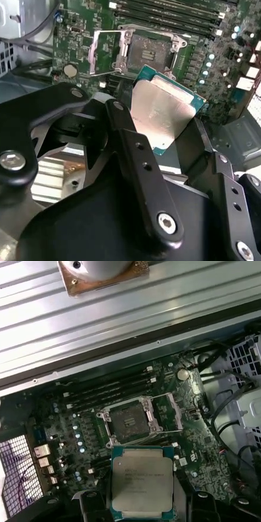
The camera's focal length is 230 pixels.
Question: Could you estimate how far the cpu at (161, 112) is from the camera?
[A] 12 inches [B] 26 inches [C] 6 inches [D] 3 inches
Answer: C

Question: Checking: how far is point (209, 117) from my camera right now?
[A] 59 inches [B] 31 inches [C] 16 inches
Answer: C

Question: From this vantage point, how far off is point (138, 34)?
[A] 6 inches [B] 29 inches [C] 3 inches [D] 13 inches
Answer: D

